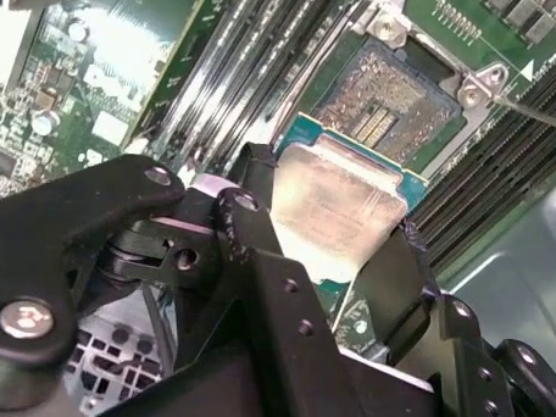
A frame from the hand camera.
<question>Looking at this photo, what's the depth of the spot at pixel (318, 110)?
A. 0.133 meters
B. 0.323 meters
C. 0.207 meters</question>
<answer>C</answer>
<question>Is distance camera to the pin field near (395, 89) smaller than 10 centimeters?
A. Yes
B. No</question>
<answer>B</answer>
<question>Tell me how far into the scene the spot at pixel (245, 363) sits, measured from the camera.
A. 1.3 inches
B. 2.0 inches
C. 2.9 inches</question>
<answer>C</answer>
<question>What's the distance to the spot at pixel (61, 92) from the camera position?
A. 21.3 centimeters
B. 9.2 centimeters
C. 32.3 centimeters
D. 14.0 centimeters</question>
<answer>A</answer>
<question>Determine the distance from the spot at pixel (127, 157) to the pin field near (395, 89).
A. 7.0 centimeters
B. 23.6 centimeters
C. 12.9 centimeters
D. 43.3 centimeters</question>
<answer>C</answer>
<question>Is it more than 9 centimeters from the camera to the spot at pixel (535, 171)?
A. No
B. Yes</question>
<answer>B</answer>
